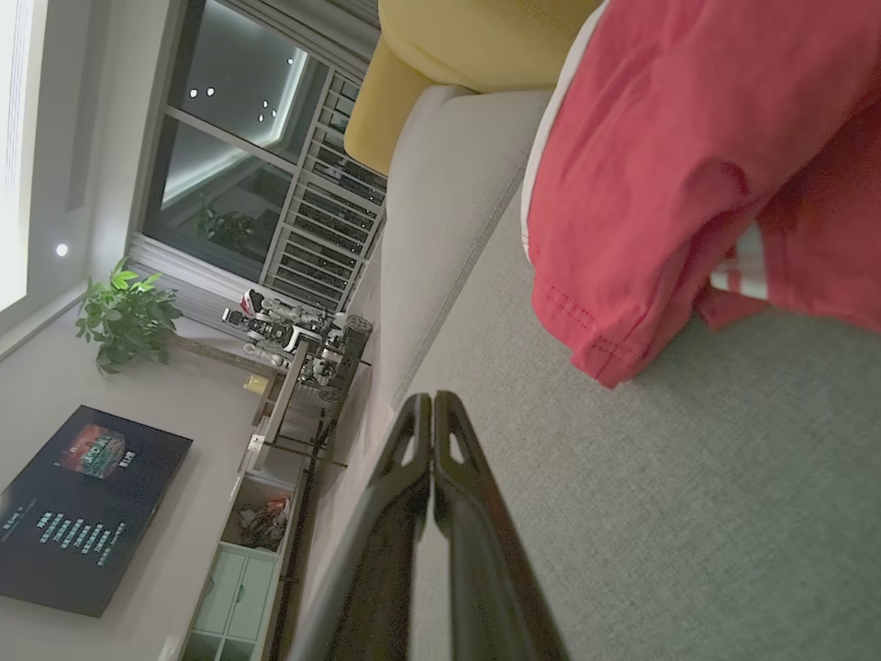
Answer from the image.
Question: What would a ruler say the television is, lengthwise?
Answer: around 118.6 centimetres

